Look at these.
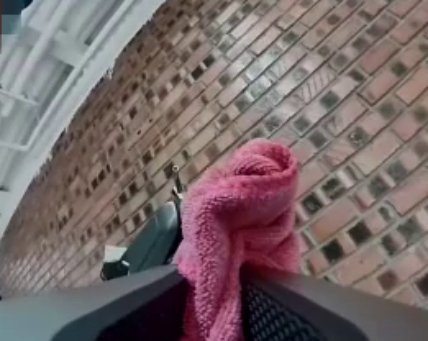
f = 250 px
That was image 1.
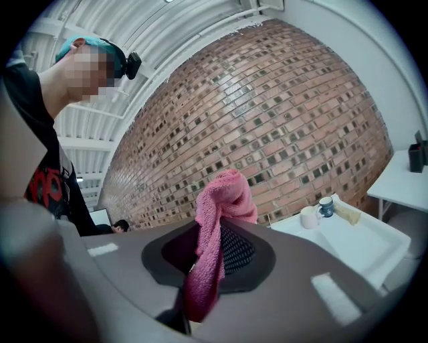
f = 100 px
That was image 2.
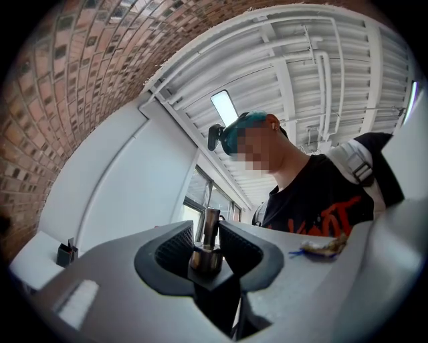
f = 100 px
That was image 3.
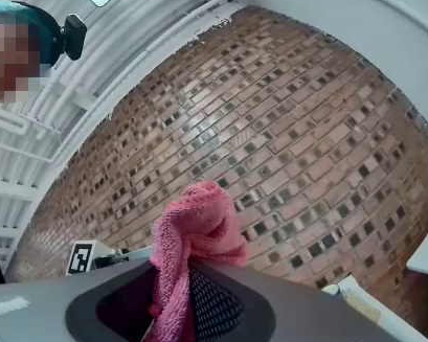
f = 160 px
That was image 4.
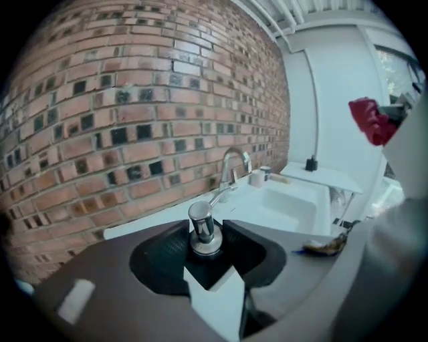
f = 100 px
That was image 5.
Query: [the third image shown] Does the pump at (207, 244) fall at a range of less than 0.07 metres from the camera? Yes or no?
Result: no
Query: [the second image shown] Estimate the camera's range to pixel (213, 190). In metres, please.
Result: Judging by eye, pixel (213, 190) is 0.098 metres from the camera.
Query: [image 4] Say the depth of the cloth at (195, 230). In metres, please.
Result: In camera coordinates, the cloth at (195, 230) has a depth of 0.102 metres.
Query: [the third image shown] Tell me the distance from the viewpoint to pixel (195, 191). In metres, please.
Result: Along the camera's viewing axis, pixel (195, 191) is 2.163 metres out.
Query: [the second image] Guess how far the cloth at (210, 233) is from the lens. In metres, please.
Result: Along the camera's viewing axis, the cloth at (210, 233) is 0.091 metres out.
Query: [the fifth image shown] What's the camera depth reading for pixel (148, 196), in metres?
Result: Measured from the camera, pixel (148, 196) is 0.317 metres away.
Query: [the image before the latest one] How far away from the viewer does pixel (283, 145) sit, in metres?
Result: The depth of pixel (283, 145) is 0.672 metres.
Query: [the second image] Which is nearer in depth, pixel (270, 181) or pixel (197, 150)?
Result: In the depth comparison of pixel (270, 181) and pixel (197, 150), the closer one is pixel (270, 181).
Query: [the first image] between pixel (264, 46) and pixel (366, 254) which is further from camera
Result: When pixel (264, 46) and pixel (366, 254) are compared by camera distance, the farther is pixel (264, 46).
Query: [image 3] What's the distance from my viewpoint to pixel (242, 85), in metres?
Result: Judging by eye, pixel (242, 85) is 1.108 metres from the camera.
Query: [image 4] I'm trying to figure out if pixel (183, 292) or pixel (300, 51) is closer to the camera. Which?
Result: Of pixel (300, 51) and pixel (183, 292), the one nearer the lens is pixel (183, 292).
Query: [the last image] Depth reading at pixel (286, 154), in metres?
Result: Relative to the camera, pixel (286, 154) sits at a depth of 1.219 metres.
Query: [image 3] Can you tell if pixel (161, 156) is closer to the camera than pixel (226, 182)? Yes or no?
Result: yes
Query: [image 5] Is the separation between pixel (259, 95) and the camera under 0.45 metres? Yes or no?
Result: no
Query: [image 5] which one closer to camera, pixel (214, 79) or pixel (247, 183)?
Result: Between pixel (214, 79) and pixel (247, 183), the one more in the foreground is pixel (214, 79).
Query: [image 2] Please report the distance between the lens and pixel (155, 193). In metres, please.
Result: The depth of pixel (155, 193) is 0.932 metres.
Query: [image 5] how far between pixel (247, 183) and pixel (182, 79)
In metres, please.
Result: The actual distance between pixel (247, 183) and pixel (182, 79) is close to 0.631 metres.
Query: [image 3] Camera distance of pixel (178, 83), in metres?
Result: The camera's distance to pixel (178, 83) comes out to 1.191 metres.
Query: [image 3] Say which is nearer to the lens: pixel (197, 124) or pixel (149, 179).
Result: Of pixel (197, 124) and pixel (149, 179), the one in front from the camera's view is pixel (149, 179).
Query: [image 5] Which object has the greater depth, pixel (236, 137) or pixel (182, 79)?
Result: In terms of distance to the camera, between pixel (236, 137) and pixel (182, 79) the larger belongs to pixel (236, 137).
